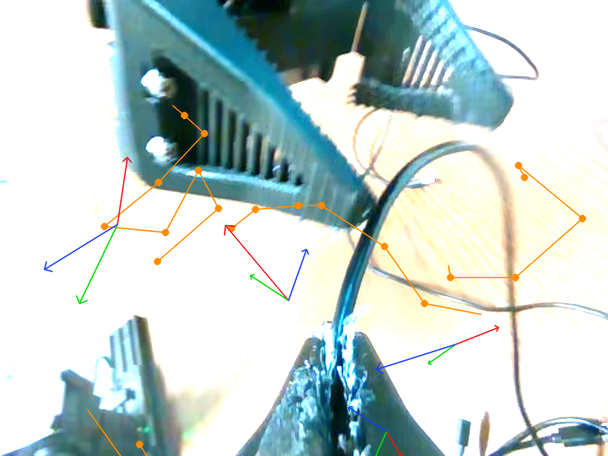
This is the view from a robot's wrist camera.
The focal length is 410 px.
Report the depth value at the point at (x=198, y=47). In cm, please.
9.5 cm.
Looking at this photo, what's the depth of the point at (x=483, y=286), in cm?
40.9 cm.
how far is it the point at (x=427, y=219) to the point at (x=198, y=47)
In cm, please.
43.2 cm.
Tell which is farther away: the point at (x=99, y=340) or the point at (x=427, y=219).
The point at (x=99, y=340).
